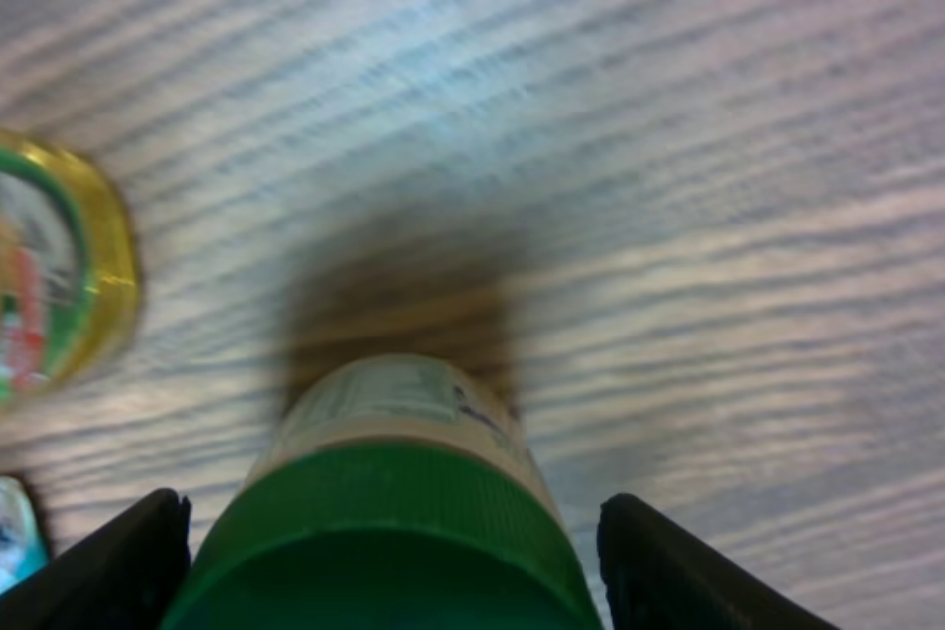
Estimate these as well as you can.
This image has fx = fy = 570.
[request] What is the separation between the fingertips and the green-lidded jar at (x=389, y=527) in millimeters? Reply in plain English.
[reply] The gap between the jaw tips and the green-lidded jar at (x=389, y=527) is about 25 millimetres.
